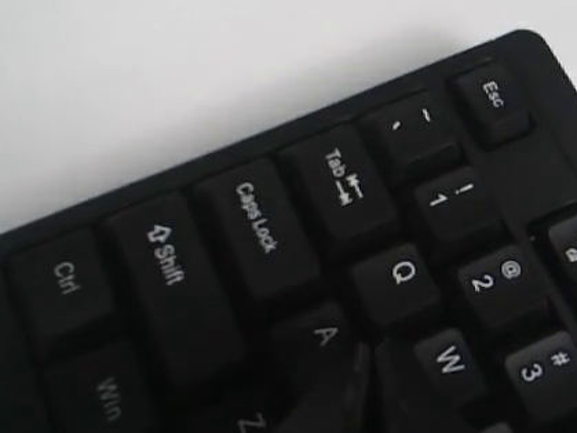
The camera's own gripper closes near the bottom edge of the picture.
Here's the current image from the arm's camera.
What's the distance from the claw tips to the keyboard at 453,211? -> Around 4.5 cm to the keyboard at 453,211.
